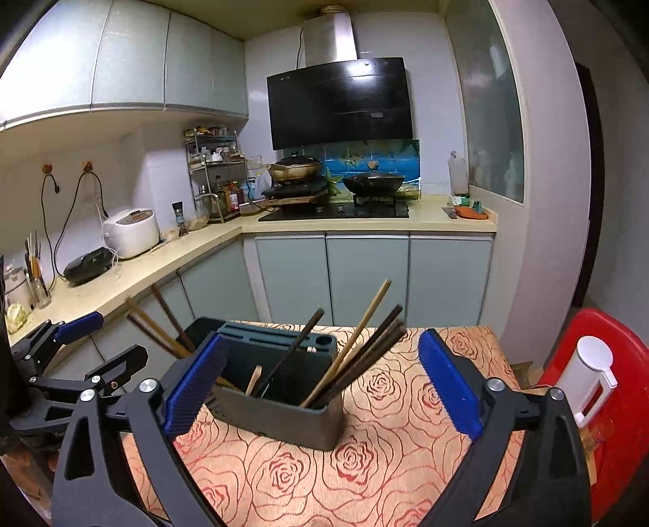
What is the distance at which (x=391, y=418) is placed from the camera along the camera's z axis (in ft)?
1.036

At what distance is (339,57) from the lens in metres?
1.111

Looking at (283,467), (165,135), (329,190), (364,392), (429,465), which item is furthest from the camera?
(329,190)

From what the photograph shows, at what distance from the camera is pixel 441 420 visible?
29.1 centimetres

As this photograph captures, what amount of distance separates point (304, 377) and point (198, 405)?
0.683 ft

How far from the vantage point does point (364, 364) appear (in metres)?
0.205

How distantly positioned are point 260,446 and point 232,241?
101.4 cm

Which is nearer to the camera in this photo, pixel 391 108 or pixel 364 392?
pixel 364 392

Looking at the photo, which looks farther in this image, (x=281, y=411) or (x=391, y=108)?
(x=391, y=108)

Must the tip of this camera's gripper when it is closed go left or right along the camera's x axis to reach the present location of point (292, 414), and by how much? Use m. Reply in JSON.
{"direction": "left", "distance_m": 0.035}

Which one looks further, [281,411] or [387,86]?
[387,86]

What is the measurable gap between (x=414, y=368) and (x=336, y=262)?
762 millimetres

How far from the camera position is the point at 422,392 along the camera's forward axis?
35.2 cm

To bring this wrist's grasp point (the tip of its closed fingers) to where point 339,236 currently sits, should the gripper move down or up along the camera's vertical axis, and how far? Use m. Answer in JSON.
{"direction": "up", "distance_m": 0.166}

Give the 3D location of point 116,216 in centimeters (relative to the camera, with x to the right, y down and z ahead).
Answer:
(-95.8, -23.1, 85.1)

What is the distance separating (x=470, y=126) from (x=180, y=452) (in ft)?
5.563

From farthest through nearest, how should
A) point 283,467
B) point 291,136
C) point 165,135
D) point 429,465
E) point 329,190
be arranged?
point 329,190 → point 291,136 → point 165,135 → point 283,467 → point 429,465

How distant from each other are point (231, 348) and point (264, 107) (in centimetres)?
168.2

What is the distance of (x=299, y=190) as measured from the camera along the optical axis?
3.938 feet

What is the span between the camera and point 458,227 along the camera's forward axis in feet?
2.985

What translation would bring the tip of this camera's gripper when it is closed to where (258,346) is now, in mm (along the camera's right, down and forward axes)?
(-75, 57, 142)

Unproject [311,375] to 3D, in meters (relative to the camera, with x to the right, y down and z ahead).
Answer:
(-0.013, 0.125, 0.267)

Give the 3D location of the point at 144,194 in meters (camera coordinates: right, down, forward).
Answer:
(-0.947, -0.381, 1.039)

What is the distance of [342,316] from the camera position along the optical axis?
124.5cm

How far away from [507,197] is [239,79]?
174.0 centimetres

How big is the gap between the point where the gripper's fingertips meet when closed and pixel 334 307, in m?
1.122

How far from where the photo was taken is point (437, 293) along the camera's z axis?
1047mm
